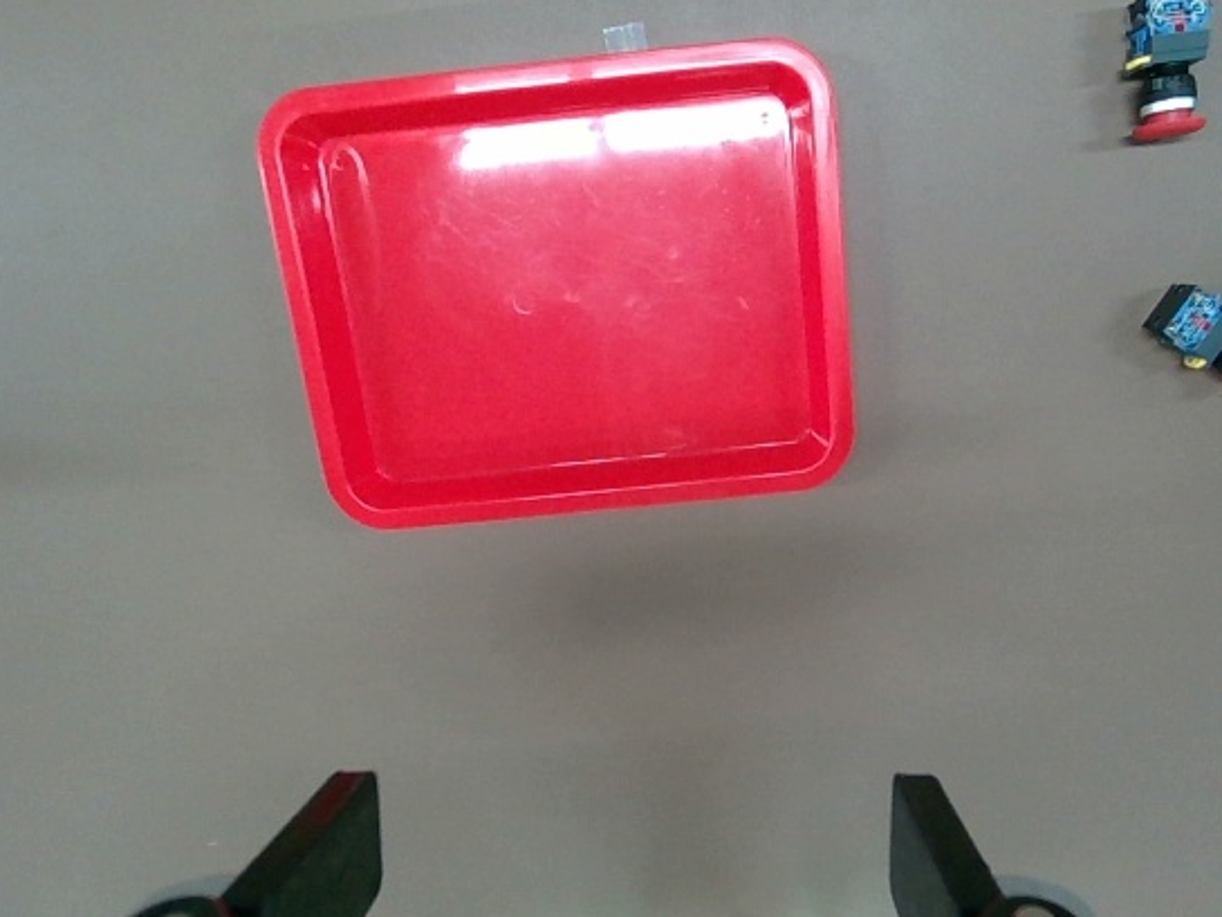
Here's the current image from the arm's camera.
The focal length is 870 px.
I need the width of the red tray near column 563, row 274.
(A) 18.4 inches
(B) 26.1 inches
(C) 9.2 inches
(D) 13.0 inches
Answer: (D) 13.0 inches
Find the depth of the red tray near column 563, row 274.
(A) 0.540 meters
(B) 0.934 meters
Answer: (A) 0.540 meters
